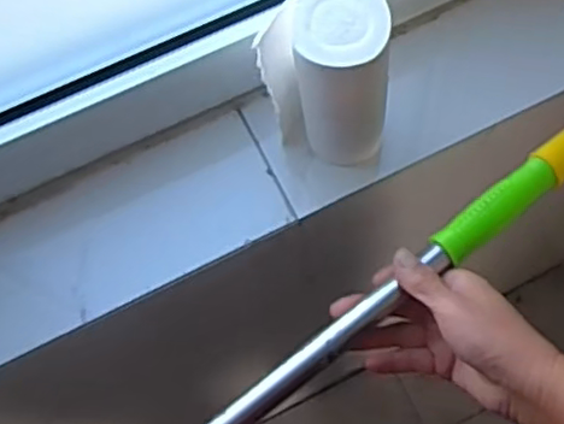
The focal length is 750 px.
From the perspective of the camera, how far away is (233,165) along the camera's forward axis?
1.988ft

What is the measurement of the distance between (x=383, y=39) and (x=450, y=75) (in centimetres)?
34.0

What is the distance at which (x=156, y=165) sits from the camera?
24.17 inches

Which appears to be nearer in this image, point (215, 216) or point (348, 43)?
point (348, 43)

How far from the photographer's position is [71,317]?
22.43 inches

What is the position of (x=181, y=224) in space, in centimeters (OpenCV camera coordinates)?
(-7.6, 1.1, 59.5)

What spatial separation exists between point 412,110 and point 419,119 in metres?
0.017

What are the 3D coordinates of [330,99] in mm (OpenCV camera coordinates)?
(34, -74, 504)

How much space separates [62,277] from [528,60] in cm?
51.4

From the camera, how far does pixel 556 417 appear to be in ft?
1.367

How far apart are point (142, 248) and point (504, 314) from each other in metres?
0.283

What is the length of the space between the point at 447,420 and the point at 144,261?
1008 millimetres

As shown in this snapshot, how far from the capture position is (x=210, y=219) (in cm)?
59.2

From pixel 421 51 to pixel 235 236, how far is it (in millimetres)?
307

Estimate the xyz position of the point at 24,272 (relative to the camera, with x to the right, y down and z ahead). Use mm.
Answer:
(-189, 47, 581)

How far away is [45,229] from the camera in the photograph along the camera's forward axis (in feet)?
1.949

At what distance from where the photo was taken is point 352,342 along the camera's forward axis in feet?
1.628

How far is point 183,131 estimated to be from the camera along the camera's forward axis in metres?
0.621

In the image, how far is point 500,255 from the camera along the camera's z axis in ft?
3.953
